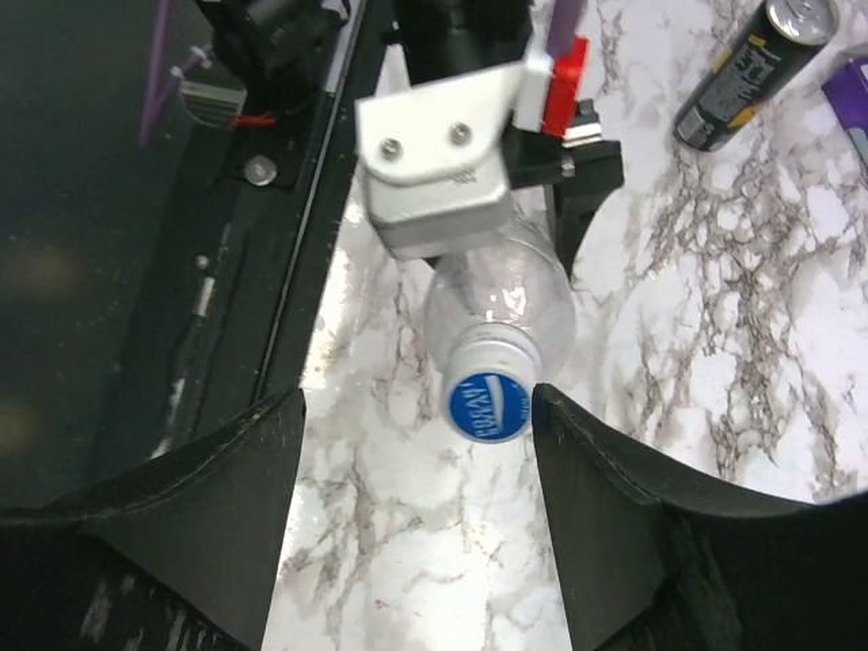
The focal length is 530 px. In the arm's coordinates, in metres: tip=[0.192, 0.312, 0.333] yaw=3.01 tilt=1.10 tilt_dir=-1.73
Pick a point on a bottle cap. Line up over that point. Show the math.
Bottle cap: at (492, 372)
Going straight down, the gripper lands at: (414, 434)
Gap right in the image ~ 0.022 m
Gap up in the image ~ 0.007 m
Image right, in the arm's axes = (cos(yaw), sin(yaw)) = (cos(3.01), sin(3.01)) = (-0.991, 0.131)
Image up, in the arm's axes = (-sin(yaw), cos(yaw)) = (-0.131, -0.991)
Move = gap right * image right + gap up * image up = 0.022 * (-0.991, 0.131) + 0.007 * (-0.131, -0.991) = (-0.023, -0.004) m
New position = tip + move = (0.192, 0.312) + (-0.023, -0.004) = (0.169, 0.308) m
Distance to move = sqrt((-0.023)**2 + (-0.004)**2) = 0.023 m
Already lined up (within 0.02 m)? 0.023 >= 0.02, so no
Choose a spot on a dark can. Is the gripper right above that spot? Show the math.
Dark can: at (784, 33)
Going straight down, the gripper lands at: (414, 434)
Gap right in the image ~ 0.266 m
Gap up in the image ~ 0.274 m
Image right, in the arm's axes = (cos(yaw), sin(yaw)) = (cos(3.01), sin(3.01)) = (-0.991, 0.131)
Image up, in the arm's axes = (-sin(yaw), cos(yaw)) = (-0.131, -0.991)
Move = gap right * image right + gap up * image up = 0.266 * (-0.991, 0.131) + 0.274 * (-0.131, -0.991) = (-0.299, -0.237) m
New position = tip + move = (0.192, 0.312) + (-0.299, -0.237) = (-0.107, 0.075) m
Distance to move = sqrt((-0.299)**2 + (-0.237)**2) = 0.382 m
Lined up (within 0.02 m)? 0.382 >= 0.02, so no
